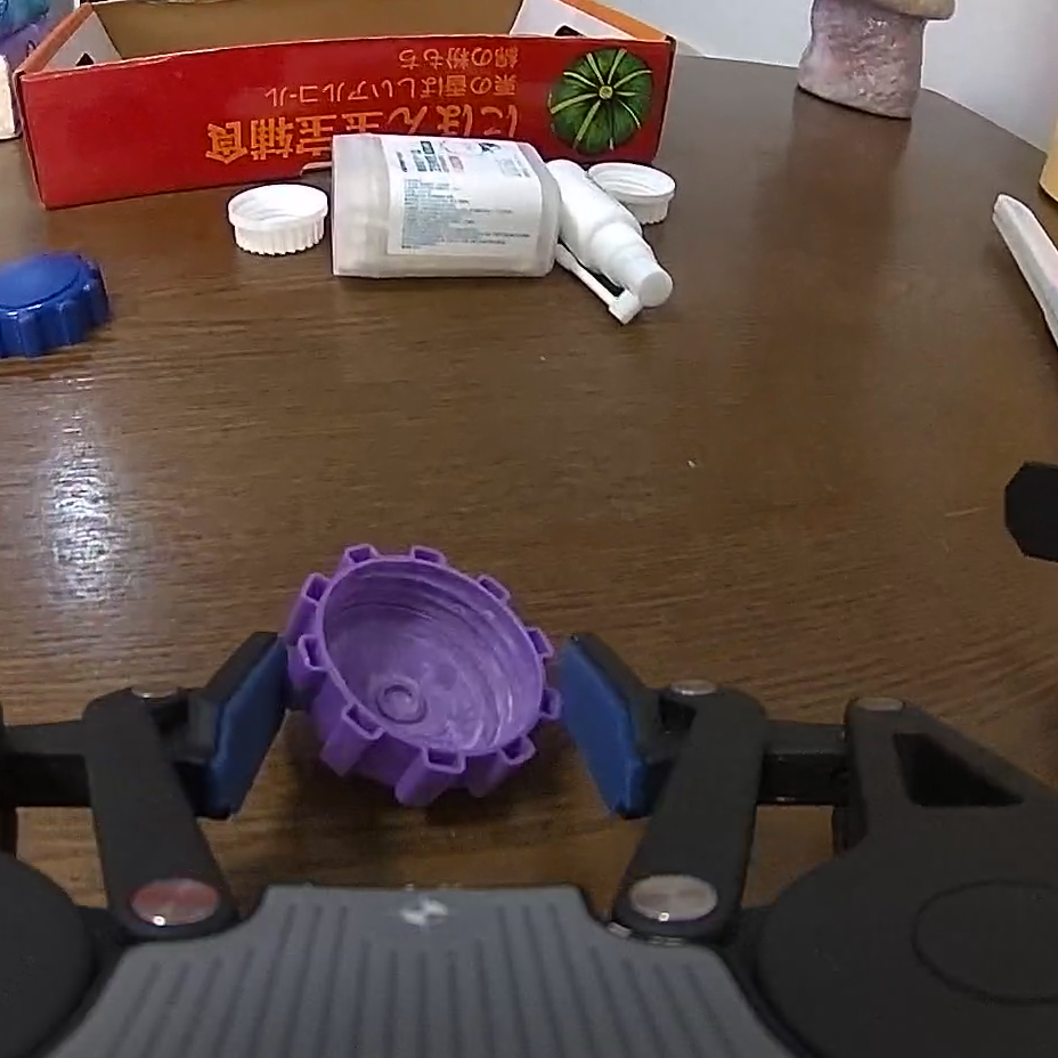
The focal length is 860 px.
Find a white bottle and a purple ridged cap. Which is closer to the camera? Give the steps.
White bottle: at (445, 209), depth ~ 29.8 cm
Purple ridged cap: at (422, 688), depth ~ 16.1 cm
Comparison: 16.1 < 29.8
Closer to the camera: purple ridged cap
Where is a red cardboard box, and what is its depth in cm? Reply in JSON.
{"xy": [342, 106], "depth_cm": 38.4}
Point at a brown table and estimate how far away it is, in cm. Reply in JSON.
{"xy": [547, 425], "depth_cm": 25.4}
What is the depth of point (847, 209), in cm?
41.2
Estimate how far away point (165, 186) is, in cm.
39.1
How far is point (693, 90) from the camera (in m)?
0.584
